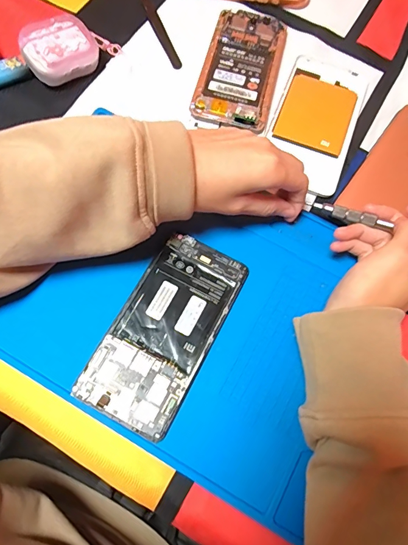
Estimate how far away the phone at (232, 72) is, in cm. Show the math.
Opposite edges: (251, 13), (225, 126)
Actual size across the line of sight ≈ 11.3 cm
Size in the image = √((251 - 225)² + (126 - 13)²) = 116 px
Focal length ≈ 390 px
Distance = focal length · actual size / size in the image = 390 · 11.3 / 116 = 38.0 cm
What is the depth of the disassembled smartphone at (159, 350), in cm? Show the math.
Opposite edges: (208, 246), (114, 420)
Actual size across the line of sight ≈ 15.1 cm
Size in the image = √((208 - 114)² + (420 - 246)²) = 198 px
Distance = focal length · actual size / size in the image = 390 · 15.1 / 198 = 29.7 cm
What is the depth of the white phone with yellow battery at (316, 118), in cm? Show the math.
Opposite edges: (349, 71), (309, 193)
Actual size across the line of sight ≈ 12.2 cm
Size in the image = √((349 - 309)² + (193 - 71)²) = 128 px
Distance = focal length · actual size / size in the image = 390 · 12.2 / 128 = 37.2 cm
